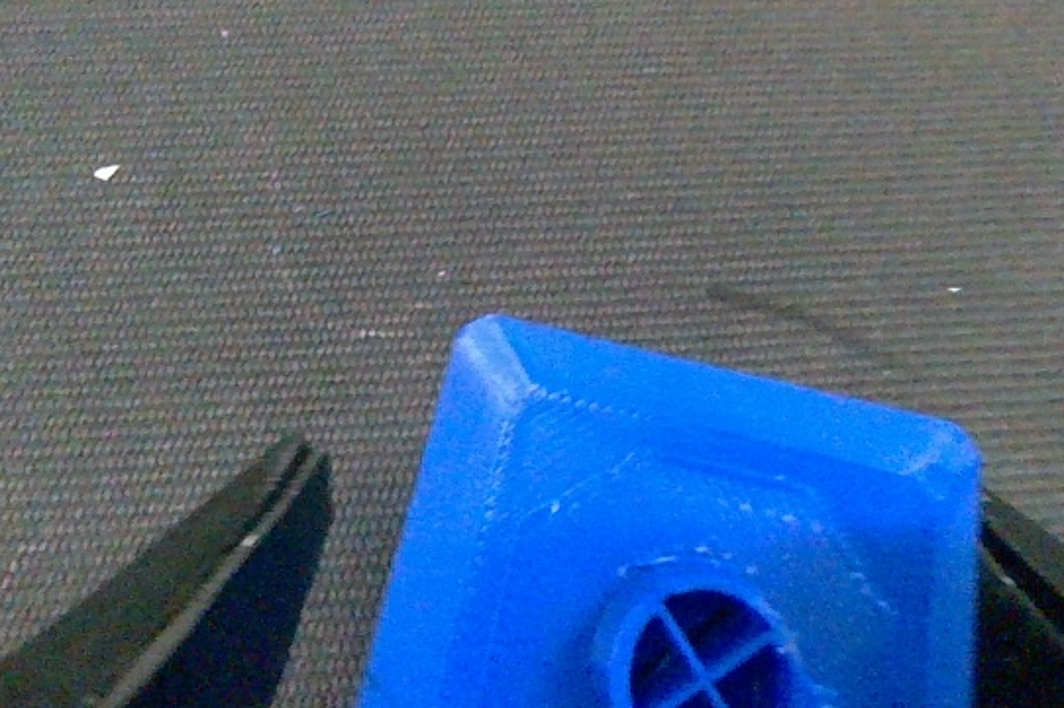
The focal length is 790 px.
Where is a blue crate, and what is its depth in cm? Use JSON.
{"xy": [646, 534], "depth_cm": 7.0}
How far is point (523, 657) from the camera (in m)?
0.066
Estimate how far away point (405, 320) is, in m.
0.138
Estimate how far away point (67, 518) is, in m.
0.124
